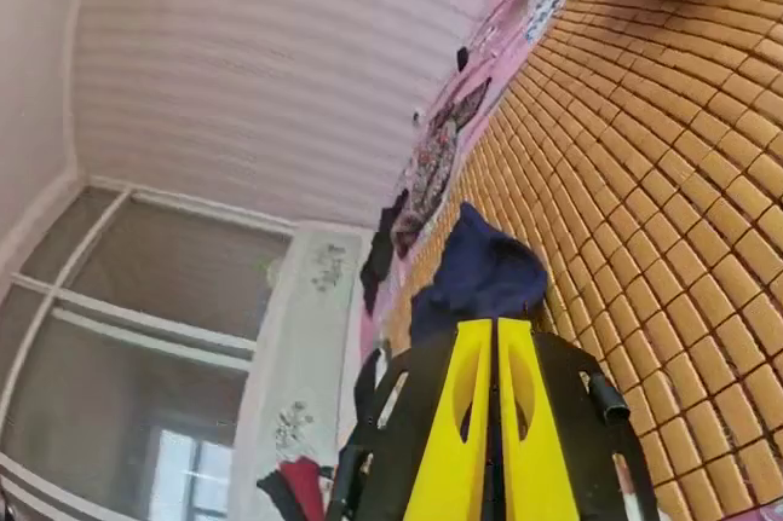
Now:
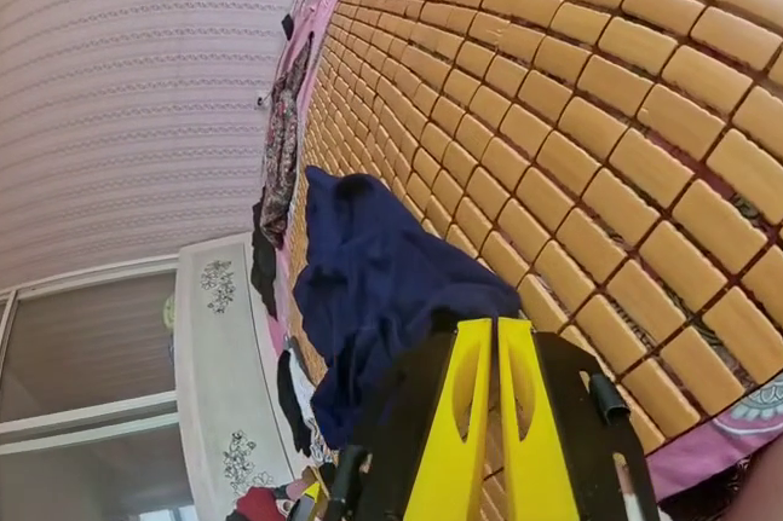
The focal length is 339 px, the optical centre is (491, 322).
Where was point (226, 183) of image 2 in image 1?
[362, 177]
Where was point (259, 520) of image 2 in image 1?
[298, 489]
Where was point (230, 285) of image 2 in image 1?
[338, 270]
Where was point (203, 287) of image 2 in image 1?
[313, 262]
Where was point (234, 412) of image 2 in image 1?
[304, 384]
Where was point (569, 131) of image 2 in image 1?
[719, 278]
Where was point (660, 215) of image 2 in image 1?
[765, 359]
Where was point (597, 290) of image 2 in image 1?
[707, 398]
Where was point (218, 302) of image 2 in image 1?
[322, 281]
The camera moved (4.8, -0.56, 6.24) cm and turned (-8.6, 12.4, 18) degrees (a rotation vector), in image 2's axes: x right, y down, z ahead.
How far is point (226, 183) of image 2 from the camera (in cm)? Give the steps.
Match in image 1: (362, 177)
Lens distortion: too large to triangulate
Depth by eye ≈ 133.8 cm
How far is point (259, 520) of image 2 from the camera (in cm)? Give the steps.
Match in image 1: (298, 489)
Lens distortion: too large to triangulate
Depth by eye ≈ 62.2 cm
